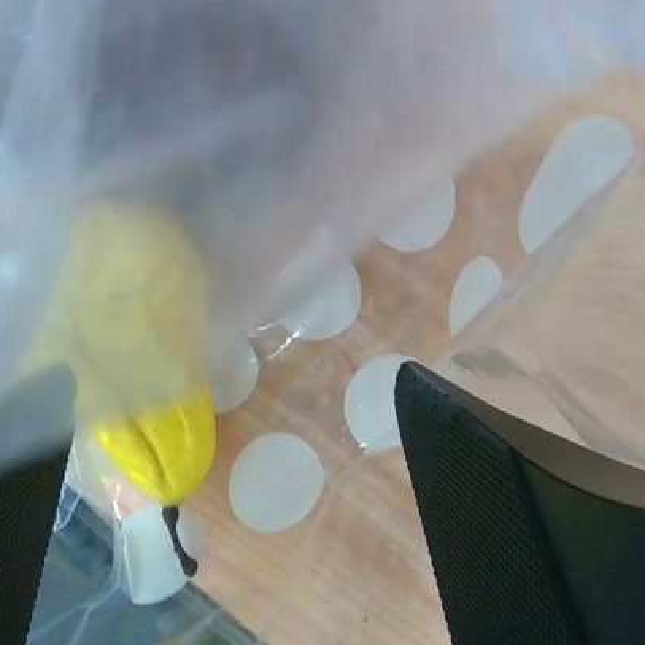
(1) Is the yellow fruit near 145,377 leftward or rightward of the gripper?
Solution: Left.
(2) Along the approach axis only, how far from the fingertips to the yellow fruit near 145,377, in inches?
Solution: 1.0 in.
